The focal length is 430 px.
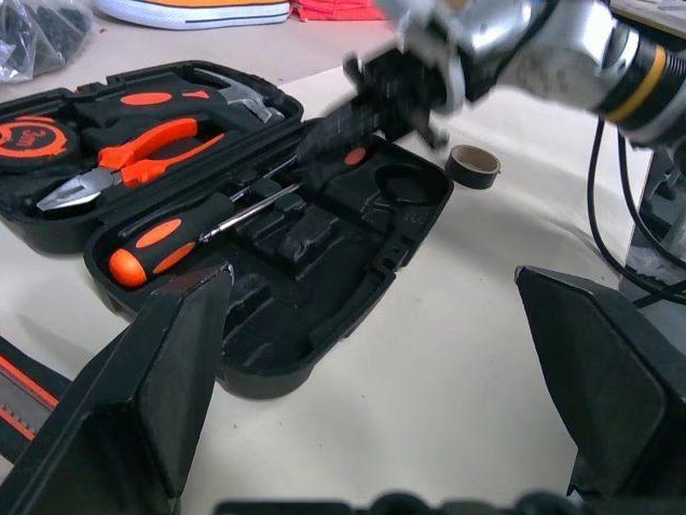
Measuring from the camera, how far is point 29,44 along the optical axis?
318 mm

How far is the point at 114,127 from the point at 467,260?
246 mm

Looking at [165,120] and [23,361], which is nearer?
[23,361]

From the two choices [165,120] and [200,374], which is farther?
[165,120]

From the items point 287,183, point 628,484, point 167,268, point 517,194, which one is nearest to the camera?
point 628,484

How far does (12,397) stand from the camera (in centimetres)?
15.9

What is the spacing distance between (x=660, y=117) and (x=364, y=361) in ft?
0.815

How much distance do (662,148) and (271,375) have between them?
306 mm

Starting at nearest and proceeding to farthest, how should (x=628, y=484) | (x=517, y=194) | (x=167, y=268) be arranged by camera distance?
(x=628, y=484)
(x=167, y=268)
(x=517, y=194)

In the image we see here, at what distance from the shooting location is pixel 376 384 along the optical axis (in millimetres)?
204

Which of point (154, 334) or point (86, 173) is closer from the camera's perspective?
point (154, 334)

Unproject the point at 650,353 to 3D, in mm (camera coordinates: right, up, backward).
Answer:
(46, -14, -64)

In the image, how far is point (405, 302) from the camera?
0.246 meters

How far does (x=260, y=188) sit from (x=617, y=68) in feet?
0.755

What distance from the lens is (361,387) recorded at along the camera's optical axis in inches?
7.92

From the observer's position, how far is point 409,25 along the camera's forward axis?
237 mm

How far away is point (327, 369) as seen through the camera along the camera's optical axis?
8.05 inches

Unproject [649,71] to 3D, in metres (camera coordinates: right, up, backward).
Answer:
(0.188, 0.114, -0.259)

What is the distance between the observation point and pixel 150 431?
0.202 ft

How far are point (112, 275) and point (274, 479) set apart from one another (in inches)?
4.76

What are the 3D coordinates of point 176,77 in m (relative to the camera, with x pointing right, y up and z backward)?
(-0.139, 0.150, -0.353)

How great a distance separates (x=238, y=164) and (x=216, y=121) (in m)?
0.061

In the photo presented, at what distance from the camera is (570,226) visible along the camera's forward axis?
0.348 metres
